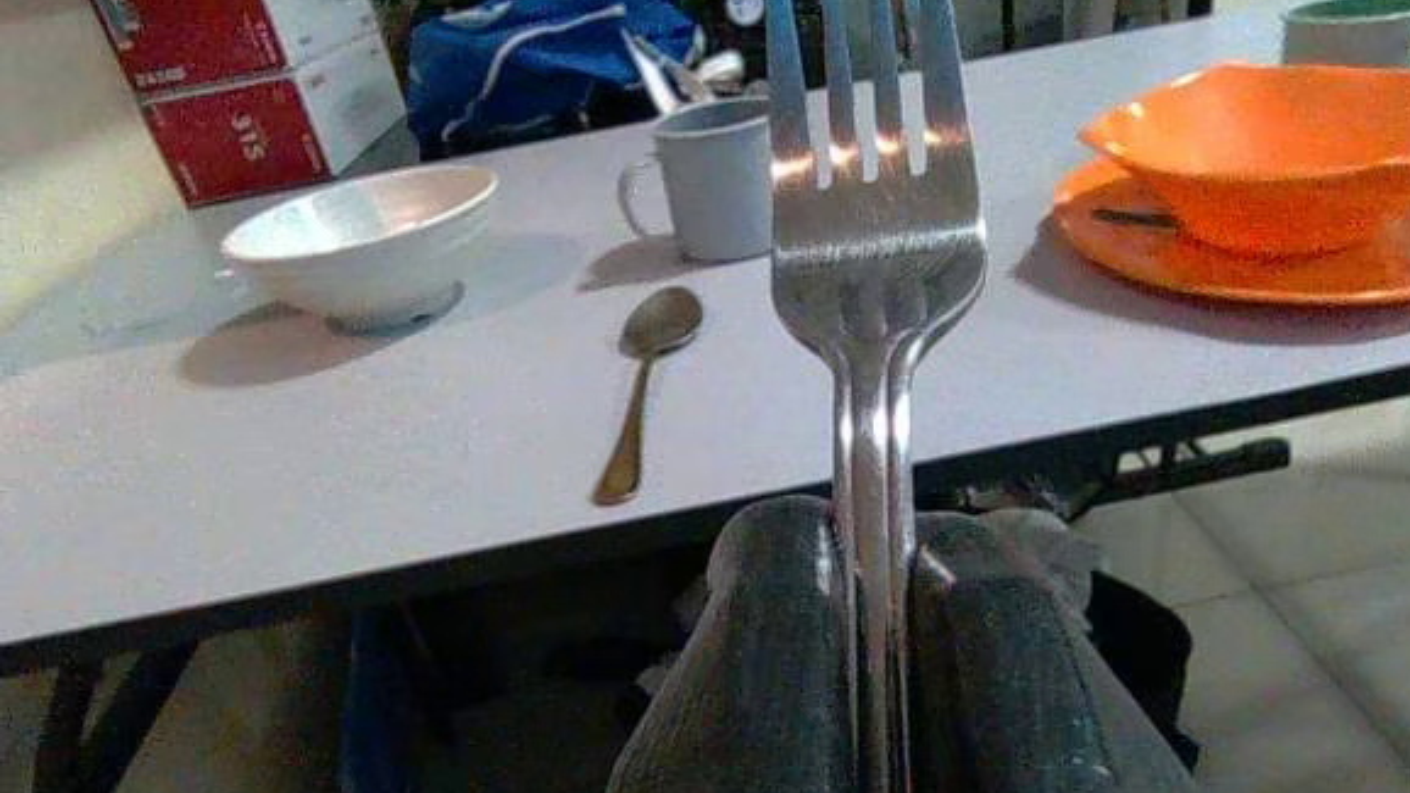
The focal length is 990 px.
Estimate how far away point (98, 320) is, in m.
0.681
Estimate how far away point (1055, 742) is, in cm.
6.1
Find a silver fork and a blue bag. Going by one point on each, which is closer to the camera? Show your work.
Silver fork: pixel (881, 257), depth: about 11.9 cm
Blue bag: pixel (506, 69), depth: about 93.6 cm
Compare the depths: 11.9 < 93.6
Answer: silver fork
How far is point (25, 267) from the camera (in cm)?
73.6
